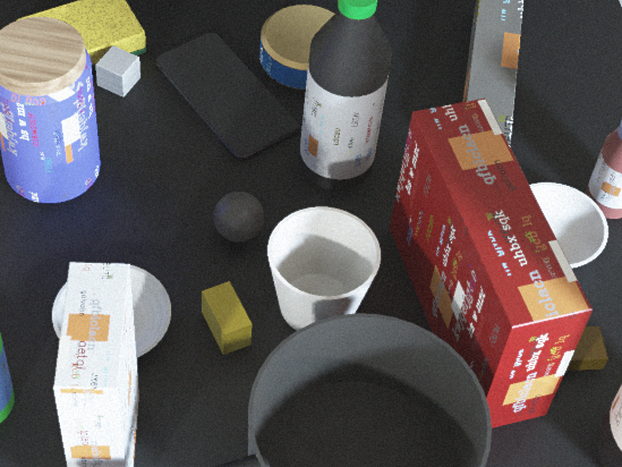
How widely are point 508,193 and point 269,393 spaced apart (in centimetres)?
23.1

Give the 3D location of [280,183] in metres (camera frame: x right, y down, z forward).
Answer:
(-0.027, -0.045, 1.146)

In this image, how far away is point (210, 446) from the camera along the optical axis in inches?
39.03

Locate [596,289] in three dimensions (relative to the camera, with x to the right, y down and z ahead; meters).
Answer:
(0.240, 0.047, 1.102)

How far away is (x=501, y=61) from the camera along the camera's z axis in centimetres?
120.0

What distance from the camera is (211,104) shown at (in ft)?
3.88

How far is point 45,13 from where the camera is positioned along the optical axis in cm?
121.2

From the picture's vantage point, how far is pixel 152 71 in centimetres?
121.3

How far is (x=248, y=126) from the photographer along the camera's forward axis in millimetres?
1171

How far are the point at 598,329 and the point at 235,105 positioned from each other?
0.38 meters

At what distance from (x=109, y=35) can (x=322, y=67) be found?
263 mm

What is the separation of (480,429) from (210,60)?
468 mm

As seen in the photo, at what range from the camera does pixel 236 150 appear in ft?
3.78

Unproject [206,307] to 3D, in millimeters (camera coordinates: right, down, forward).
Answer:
(-84, 59, 1039)

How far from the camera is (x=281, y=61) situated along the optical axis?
3.898ft

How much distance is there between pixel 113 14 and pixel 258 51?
0.466ft

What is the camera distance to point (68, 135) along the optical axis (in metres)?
1.05
